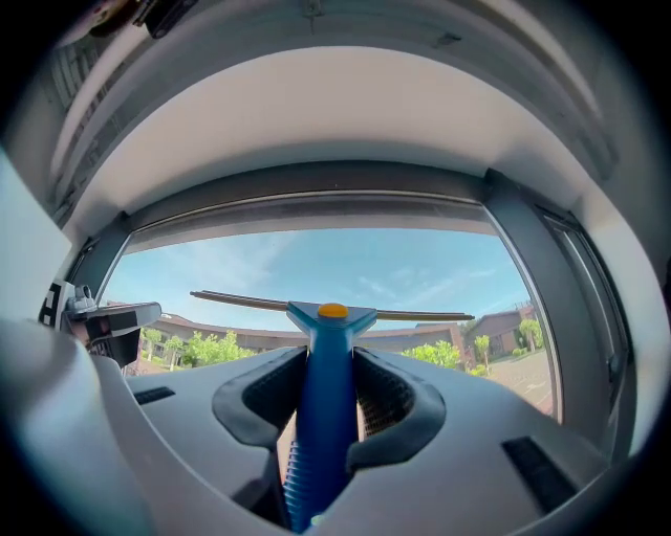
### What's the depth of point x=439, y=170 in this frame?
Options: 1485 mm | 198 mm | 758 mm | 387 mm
387 mm

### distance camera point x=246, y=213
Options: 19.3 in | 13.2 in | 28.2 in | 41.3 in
19.3 in

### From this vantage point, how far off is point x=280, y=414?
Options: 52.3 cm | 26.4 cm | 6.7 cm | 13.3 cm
6.7 cm

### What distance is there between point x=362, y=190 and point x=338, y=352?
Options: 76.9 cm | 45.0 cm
45.0 cm

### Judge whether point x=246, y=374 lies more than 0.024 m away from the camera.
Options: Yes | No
Yes

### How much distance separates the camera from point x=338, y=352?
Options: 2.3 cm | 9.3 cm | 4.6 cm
9.3 cm

